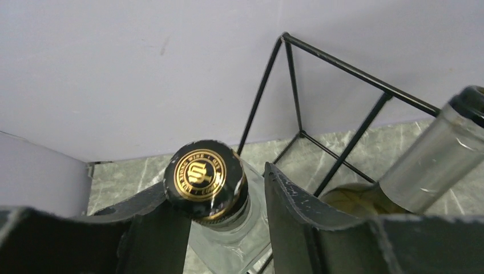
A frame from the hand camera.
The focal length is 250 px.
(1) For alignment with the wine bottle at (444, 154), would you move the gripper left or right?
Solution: right
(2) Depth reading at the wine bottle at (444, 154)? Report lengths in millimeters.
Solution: 119
